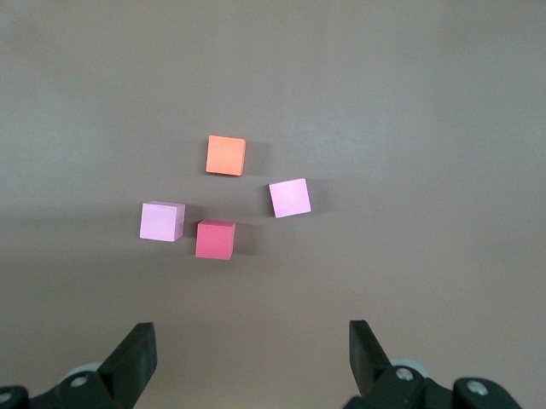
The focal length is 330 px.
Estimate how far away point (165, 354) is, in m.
0.664
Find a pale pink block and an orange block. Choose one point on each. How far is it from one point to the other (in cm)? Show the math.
Pale pink block: pixel (288, 195), depth ≈ 56.7 cm
Orange block: pixel (226, 151), depth ≈ 55.8 cm
Offset in the image plane ≈ 12.9 cm
Depth offset = 56.7 − 55.8 = 0.9 cm
Distance = √(offset in the image plane² + depth offset²) = √(12.9² + 0.9²) = 12.9 cm
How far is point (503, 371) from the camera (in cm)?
66.9
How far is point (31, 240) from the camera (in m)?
0.637
